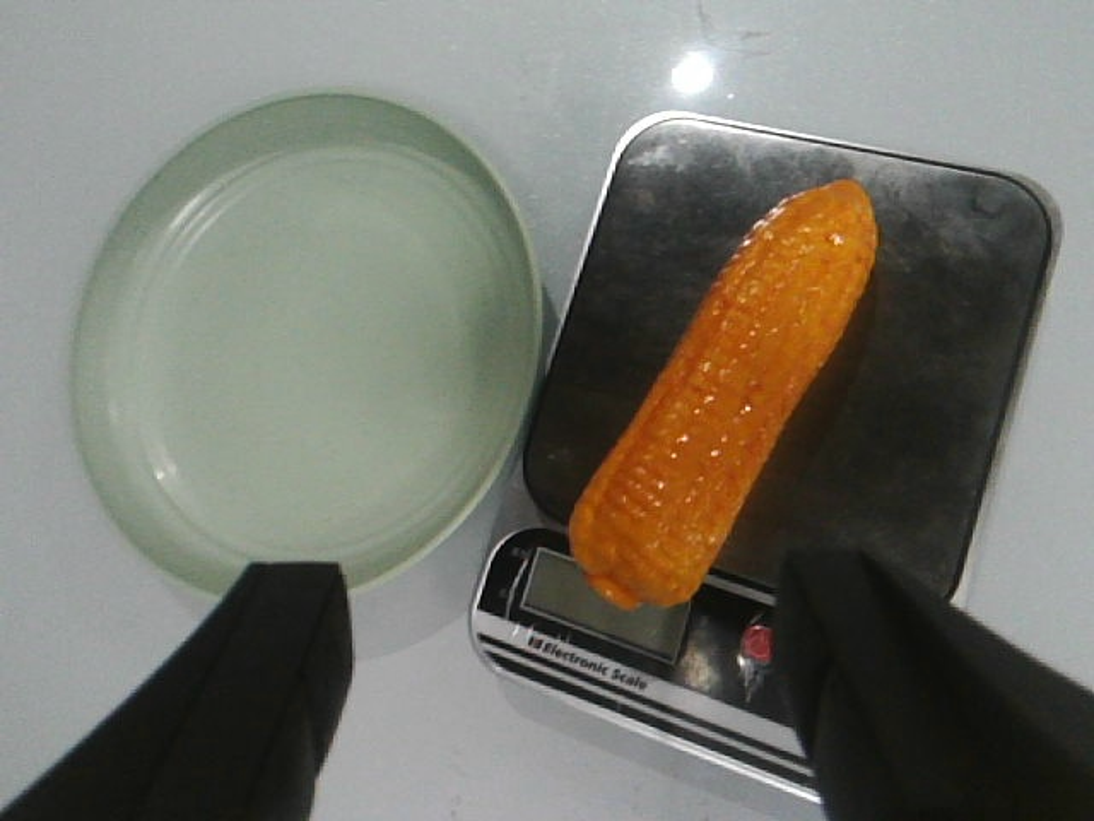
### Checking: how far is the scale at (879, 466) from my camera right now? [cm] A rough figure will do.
25 cm

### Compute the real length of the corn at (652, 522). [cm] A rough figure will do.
14 cm

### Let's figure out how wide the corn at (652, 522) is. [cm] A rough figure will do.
4 cm

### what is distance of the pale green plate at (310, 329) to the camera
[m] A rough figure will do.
0.34 m

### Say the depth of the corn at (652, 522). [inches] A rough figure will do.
9 in

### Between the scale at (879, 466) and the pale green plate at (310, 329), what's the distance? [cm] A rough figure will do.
22 cm

